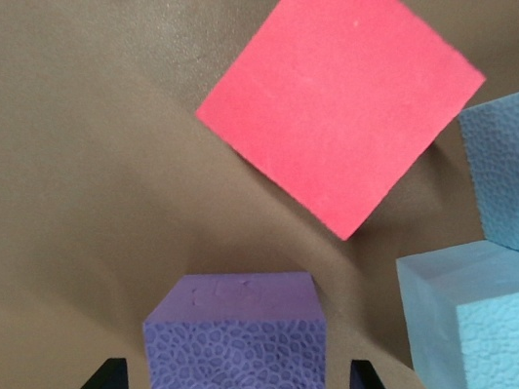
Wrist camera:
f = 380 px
Input: Which way should the gripper drift, left or right, to steer clear of the light blue block at <516, 134>?
Output: Left
Input: To avoid crossing, the arm entering from the image's right edge should take which object, the light blue block at <516, 134> or the purple block at <234, 341>?
Output: The light blue block
Input: If y counts upward from the bottom of the image, does min(y of the light blue block at <516, 134>, y of the purple block at <234, 341>) equal the y of the light blue block at <516, 134>?
Output: No
